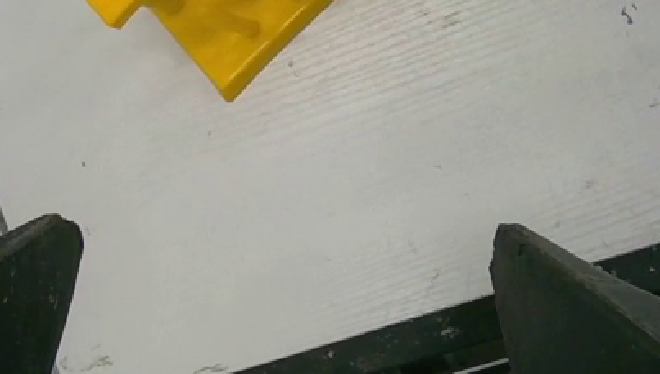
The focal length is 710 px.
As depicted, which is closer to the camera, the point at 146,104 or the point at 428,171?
the point at 428,171

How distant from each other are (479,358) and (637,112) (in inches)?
5.92

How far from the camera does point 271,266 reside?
1.285ft

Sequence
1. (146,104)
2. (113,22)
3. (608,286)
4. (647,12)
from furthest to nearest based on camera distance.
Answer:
(146,104) → (647,12) → (113,22) → (608,286)

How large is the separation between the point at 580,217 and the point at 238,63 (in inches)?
7.51

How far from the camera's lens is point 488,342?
38.3 cm

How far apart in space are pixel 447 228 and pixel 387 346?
0.073 metres

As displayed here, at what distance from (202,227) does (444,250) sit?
0.440 ft

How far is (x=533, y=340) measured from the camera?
12.4cm

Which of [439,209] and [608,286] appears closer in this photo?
[608,286]

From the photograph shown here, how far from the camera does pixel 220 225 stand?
396 mm

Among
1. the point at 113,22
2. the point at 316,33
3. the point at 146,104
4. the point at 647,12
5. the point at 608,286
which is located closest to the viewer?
the point at 608,286

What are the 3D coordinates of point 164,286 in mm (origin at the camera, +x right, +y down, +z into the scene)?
(-95, 56, 406)

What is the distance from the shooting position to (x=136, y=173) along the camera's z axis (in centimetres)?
40.3

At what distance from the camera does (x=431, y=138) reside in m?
0.366

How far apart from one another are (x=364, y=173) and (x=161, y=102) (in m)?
0.122

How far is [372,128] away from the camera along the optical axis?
37.2 cm

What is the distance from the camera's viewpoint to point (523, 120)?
1.166ft

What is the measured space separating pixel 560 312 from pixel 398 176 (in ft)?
0.861

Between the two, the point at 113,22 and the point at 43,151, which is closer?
the point at 113,22

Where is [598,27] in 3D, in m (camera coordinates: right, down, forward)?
(0.130, -0.078, 0.343)

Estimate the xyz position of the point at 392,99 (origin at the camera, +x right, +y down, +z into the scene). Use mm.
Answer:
(32, -46, 368)

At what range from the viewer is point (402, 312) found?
0.379m
